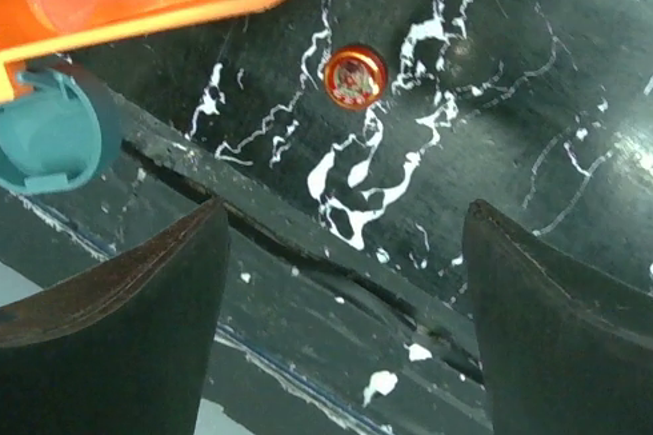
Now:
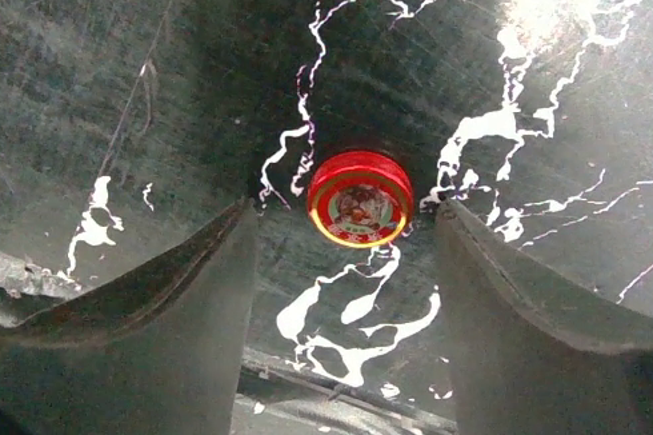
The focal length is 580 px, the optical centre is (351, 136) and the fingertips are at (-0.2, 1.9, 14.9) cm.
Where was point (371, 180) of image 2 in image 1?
[358, 60]
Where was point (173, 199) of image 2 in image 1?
[254, 80]
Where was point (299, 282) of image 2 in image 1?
[321, 147]
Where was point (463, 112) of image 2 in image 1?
[412, 21]
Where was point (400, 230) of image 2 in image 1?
[376, 96]
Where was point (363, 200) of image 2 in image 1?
[352, 72]
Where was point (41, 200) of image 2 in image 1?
[185, 80]
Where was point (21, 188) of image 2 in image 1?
[176, 72]
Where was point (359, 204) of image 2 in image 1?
[350, 74]
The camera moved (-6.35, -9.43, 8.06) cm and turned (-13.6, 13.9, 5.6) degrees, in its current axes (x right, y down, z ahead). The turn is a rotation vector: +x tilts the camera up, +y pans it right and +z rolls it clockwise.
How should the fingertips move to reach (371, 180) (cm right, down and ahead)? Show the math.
Same point in image 1: (358, 60)
Lens distortion: small
With the camera's turn undone = (358, 60) rotated by (13.6, -13.9, -5.6) degrees = (195, -86)
Disparity in y = -86 - 180 = -266 px
Pixels from centre = -86 - 136 = -222 px
Depth = (focal length · move down - pixels from centre · move ahead) / disparity = (580 · (-9.43) - (-222) · 8.06) / (-266) = (-5469.4 - (-1789.32)) / (-266) = -3680.08 / (-266) = 13.8 cm
Right of the camera = (x - centre x) · depth / focal length = (371 - 351) · 13.8 / 580 = 0.5 cm
Down from the camera = (y - centre y) · depth / focal length = (180 - 136) · 13.8 / 580 = 1.0 cm
From the fingertips = (right, down, depth) - fingertips = (0.5, 1.0, 13.8) - (-0.2, 1.9, 14.9) = (0.7, -0.9, -1.1) cm
If I closed now, would that point be between the fingertips? maybe
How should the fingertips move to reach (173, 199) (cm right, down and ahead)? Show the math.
Same point in image 1: (254, 80)
Lens distortion: small
With the camera's turn undone = (254, 80) rotated by (13.6, -13.9, -5.6) degrees = (77, -57)
Disparity in y = -57 - 199 = -256 px
Pixels from centre = -57 - 136 = -193 px
Depth = (focal length · move down - pixels from centre · move ahead) / disparity = (580 · (-9.43) - (-193) · 8.06) / (-256) = (-5469.4 - (-1555.58)) / (-256) = -3913.82 / (-256) = 15.3 cm
Right of the camera = (x - centre x) · depth / focal length = (173 - 351) · 15.3 / 580 = -4.7 cm
Down from the camera = (y - centre y) · depth / focal length = (199 - 136) · 15.3 / 580 = 1.7 cm
From the fingertips = (right, down, depth) - fingertips = (-4.7, 1.7, 15.3) - (-0.2, 1.9, 14.9) = (-4.5, -0.2, 0.4) cm
If I closed now, would that point be between the fingertips? maybe
